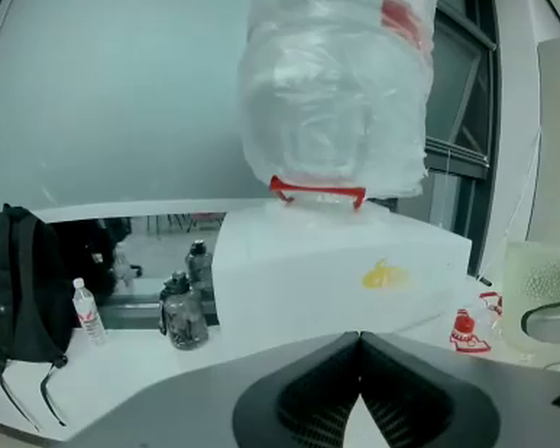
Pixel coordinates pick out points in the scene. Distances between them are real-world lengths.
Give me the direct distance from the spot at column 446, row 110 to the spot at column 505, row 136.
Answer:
0.383 m
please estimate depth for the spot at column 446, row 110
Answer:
0.907 m
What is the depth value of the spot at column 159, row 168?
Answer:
0.730 m
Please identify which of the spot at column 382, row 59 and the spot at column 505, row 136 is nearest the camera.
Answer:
The spot at column 382, row 59
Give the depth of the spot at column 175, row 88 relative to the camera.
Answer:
0.674 m
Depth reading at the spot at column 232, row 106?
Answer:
0.715 m
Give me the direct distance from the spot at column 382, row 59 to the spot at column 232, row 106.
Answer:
0.657 m
